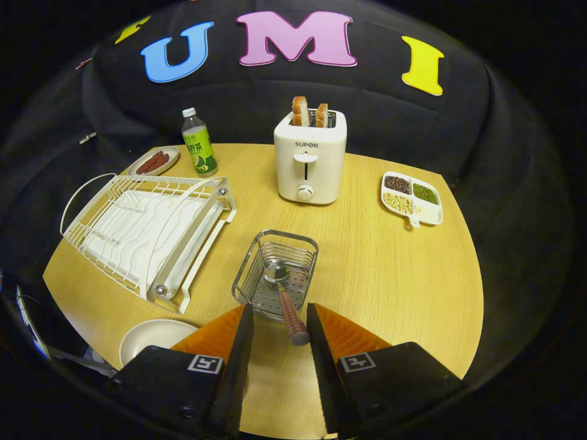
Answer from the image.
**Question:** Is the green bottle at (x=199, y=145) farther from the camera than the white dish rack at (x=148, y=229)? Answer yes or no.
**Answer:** Yes.

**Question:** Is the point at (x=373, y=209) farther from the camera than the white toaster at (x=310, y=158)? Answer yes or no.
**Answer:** Yes.

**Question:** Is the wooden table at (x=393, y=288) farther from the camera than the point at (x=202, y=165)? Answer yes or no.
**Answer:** No.

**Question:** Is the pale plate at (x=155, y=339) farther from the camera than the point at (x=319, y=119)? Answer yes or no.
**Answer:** No.

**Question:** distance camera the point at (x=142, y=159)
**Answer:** 0.545 meters.

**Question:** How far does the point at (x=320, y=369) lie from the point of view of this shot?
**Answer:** 0.070 meters from the camera.

